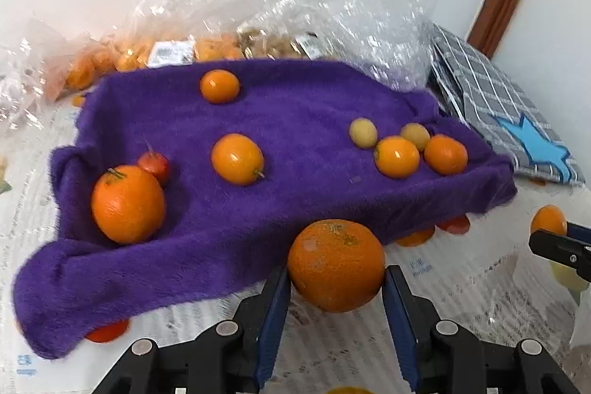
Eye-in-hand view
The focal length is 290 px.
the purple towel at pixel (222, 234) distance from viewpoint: 12 cm.
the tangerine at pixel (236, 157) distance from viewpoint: 17 cm.
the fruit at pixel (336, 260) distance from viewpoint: 11 cm.
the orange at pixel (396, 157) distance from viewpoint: 21 cm.
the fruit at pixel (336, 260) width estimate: 4 cm.
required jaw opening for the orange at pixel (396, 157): 3 cm.
